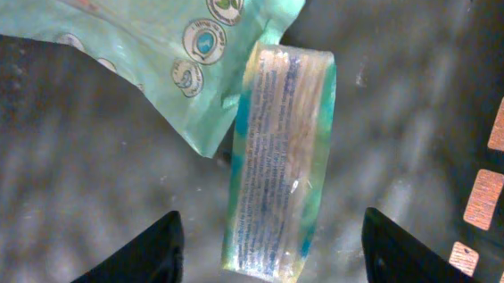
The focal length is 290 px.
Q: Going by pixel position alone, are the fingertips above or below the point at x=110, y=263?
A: The fingertips appear above the point at x=110, y=263 in the picture.
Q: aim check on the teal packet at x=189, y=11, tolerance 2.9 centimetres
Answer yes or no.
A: No
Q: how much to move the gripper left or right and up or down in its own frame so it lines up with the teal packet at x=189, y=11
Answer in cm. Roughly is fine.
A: It's 3 centimetres left and 6 centimetres up.
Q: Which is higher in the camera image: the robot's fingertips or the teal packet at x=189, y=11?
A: The teal packet at x=189, y=11 is higher in the camera image.
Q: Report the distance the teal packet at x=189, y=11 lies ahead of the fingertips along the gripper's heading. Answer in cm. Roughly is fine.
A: The teal packet at x=189, y=11: 3 centimetres.
